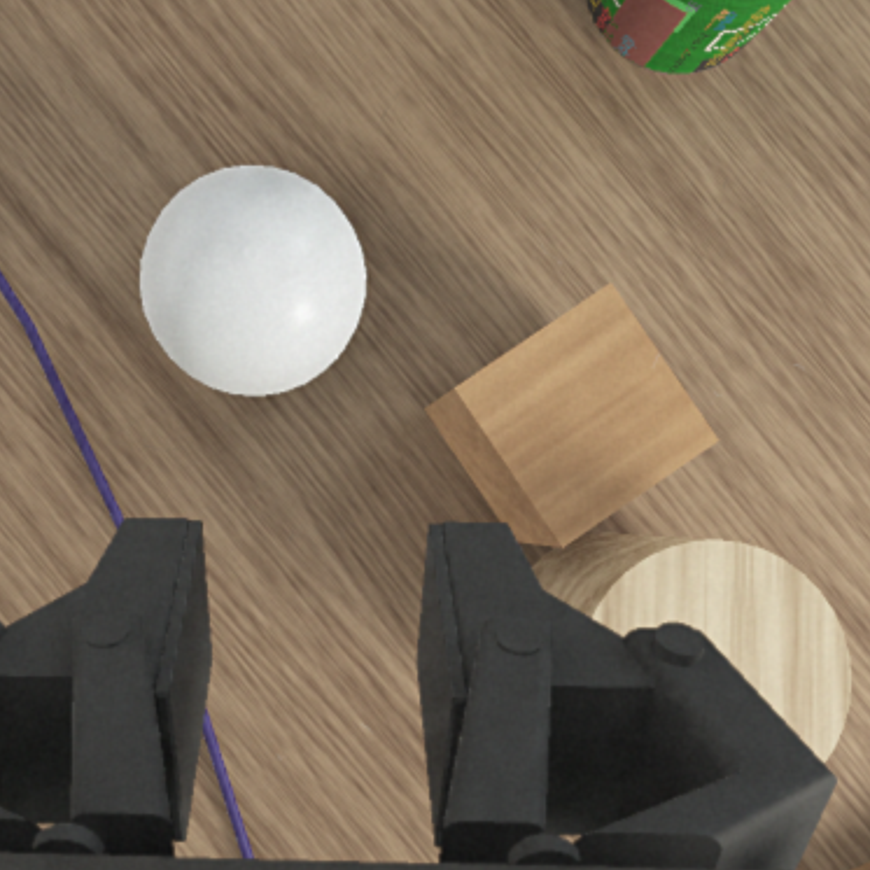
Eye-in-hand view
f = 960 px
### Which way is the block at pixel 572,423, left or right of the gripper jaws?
right

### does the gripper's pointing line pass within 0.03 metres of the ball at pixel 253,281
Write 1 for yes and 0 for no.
1

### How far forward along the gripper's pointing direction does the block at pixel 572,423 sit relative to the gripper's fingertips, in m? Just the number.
0.107

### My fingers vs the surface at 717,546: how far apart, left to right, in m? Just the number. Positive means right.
0.086

